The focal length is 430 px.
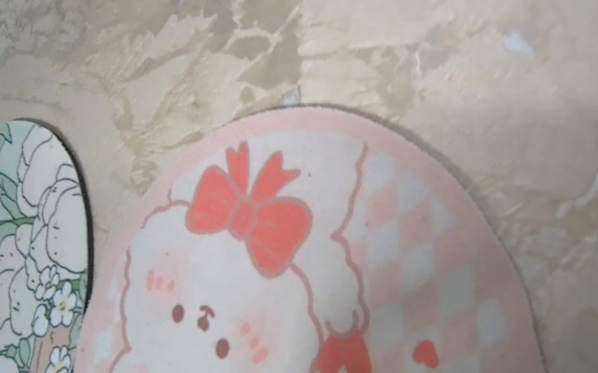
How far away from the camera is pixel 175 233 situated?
17.7cm

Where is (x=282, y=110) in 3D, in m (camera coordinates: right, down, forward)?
(-0.004, -0.024, 0.161)

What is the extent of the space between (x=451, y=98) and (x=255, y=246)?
0.08 meters

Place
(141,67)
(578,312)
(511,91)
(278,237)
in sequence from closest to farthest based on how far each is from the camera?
1. (578,312)
2. (511,91)
3. (278,237)
4. (141,67)

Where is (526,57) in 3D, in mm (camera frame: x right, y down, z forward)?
(63, -33, 116)

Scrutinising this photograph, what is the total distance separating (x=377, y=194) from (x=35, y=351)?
17.4 cm

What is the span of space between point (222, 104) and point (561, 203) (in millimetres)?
130

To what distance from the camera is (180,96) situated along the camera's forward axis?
0.656 feet

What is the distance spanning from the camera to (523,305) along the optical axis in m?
0.10

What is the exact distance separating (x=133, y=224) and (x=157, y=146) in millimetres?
32

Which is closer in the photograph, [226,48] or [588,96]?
[588,96]

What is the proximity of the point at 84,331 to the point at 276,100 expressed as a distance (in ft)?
0.39

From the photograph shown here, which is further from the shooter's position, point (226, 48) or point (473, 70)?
point (226, 48)

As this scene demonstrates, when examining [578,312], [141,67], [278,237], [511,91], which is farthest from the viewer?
[141,67]

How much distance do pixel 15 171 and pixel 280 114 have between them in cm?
16.9

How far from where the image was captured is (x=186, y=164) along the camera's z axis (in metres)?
0.18

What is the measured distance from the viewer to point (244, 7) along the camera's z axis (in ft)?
0.63

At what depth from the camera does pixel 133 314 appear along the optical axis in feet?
0.59

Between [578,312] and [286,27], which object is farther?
[286,27]

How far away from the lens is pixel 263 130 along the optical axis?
0.537 ft

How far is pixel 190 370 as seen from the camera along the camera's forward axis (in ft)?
0.51

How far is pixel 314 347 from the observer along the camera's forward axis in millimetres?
128

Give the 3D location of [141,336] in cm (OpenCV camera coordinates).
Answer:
(-5.8, 5.5, 17.4)
